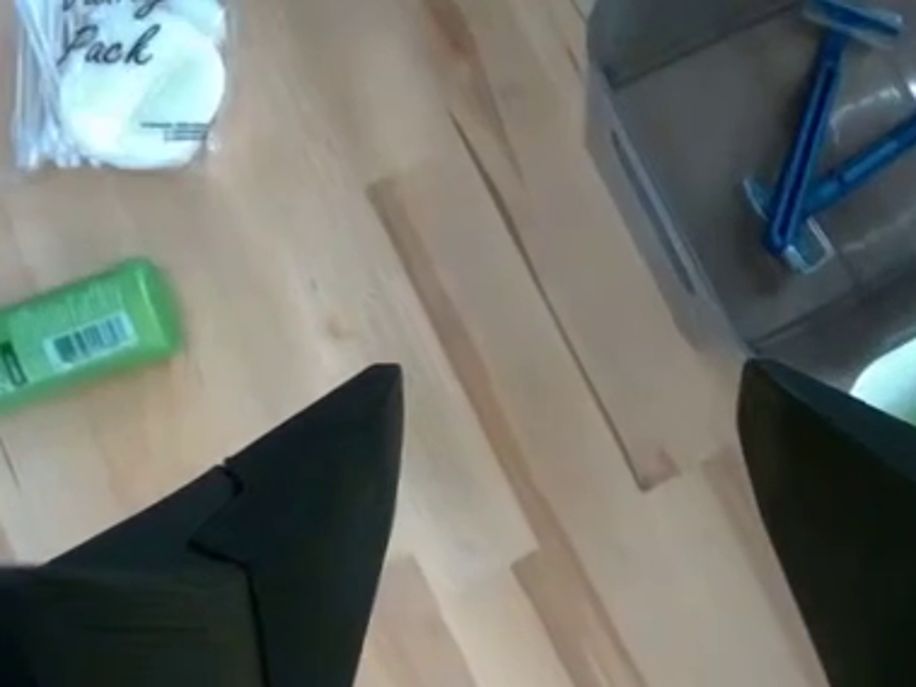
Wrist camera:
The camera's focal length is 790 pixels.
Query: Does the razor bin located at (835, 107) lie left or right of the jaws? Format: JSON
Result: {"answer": "right"}
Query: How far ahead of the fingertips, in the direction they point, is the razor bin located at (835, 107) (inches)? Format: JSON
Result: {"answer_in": 9.0}
